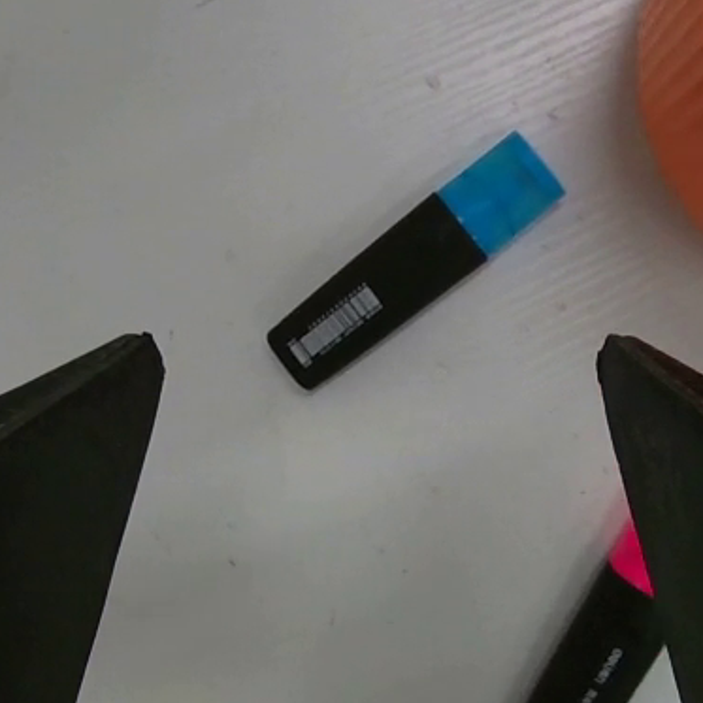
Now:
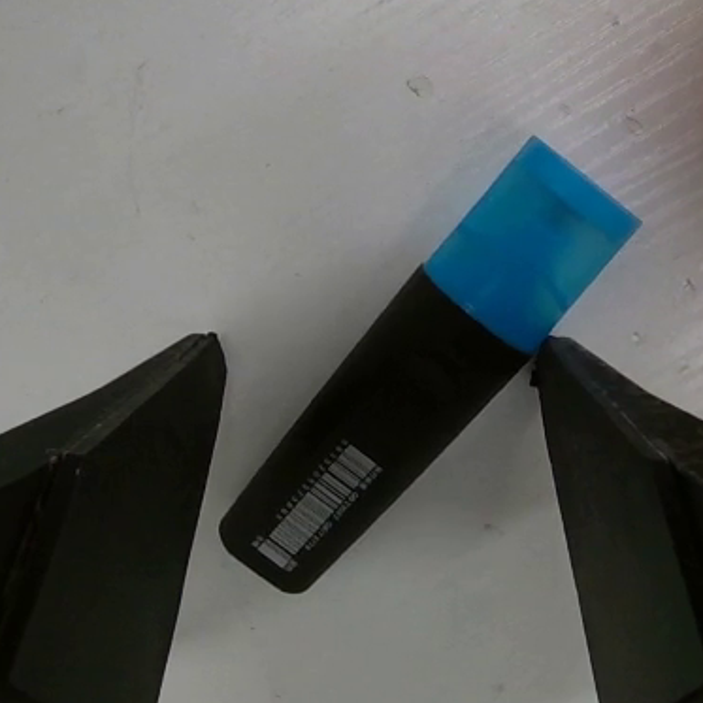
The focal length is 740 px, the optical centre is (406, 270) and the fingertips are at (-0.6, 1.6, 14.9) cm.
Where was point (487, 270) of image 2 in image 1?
[474, 200]
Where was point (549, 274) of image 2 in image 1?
[508, 210]
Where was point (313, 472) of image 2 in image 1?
[339, 301]
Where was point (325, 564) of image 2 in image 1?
[332, 373]
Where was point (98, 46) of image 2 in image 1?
[253, 38]
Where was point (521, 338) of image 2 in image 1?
[486, 243]
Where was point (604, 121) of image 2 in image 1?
[537, 115]
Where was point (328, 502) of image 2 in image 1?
[343, 322]
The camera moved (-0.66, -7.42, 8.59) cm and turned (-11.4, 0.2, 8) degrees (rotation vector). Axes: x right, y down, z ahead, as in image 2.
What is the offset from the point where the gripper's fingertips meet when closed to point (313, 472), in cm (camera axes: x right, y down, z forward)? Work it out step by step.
Match in image 1: (339, 301)
Lens distortion: small
With the camera's turn undone = (339, 301) rotated by (11.4, -0.2, -8) degrees = (330, 163)
Parallax in y = 163 - 472 = -309 px
Pixels from centre = 163 - 270 = -107 px
Depth = (focal length * move down - pixels from centre * move ahead) / parallax = (740 * (-7.42) - (-107) * 8.59) / (-309) = (-5490.8 - (-919.13)) / (-309) = -4571.67 / (-309) = 14.8 cm
Right of the camera = (x - centre x) * depth / focal length = (313 - 406) * 14.8 / 740 = -1.9 cm
Down from the camera = (y - centre y) * depth / focal length = (472 - 270) * 14.8 / 740 = 4.0 cm
Offset = (right, down, depth) - fingertips = (-1.9, 4.0, 14.8) - (-0.6, 1.6, 14.9) = (-1.3, 2.4, -0.1) cm
Between the fingers? maybe
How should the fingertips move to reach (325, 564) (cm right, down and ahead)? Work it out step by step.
Match in image 1: (332, 373)
Lens distortion: small
With the camera's turn undone = (332, 373) rotated by (11.4, -0.2, -8) degrees = (335, 235)
Parallax in y = 235 - 564 = -329 px
Pixels from centre = 235 - 270 = -35 px
Depth = (focal length * move down - pixels from centre * move ahead) / parallax = (740 * (-7.42) - (-35) * 8.59) / (-329) = (-5490.8 - (-300.65)) / (-329) = -5190.15 / (-329) = 15.8 cm
Right of the camera = (x - centre x) * depth / focal length = (325 - 406) * 15.8 / 740 = -1.7 cm
Down from the camera = (y - centre y) * depth / focal length = (564 - 270) * 15.8 / 740 = 6.3 cm
Offset = (right, down, depth) - fingertips = (-1.7, 6.3, 15.8) - (-0.6, 1.6, 14.9) = (-1.1, 4.7, 0.9) cm
Between the fingers? no
